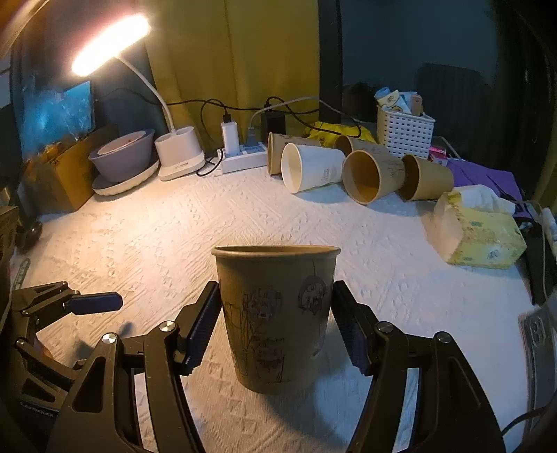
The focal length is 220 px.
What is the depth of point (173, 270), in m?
0.211
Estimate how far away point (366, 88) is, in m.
0.423
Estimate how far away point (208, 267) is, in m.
0.213
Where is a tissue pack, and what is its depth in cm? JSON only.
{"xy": [459, 233], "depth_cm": 16.2}
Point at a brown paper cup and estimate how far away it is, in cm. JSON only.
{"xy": [428, 179], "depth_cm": 23.3}
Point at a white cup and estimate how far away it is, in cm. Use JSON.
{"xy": [306, 167], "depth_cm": 26.8}
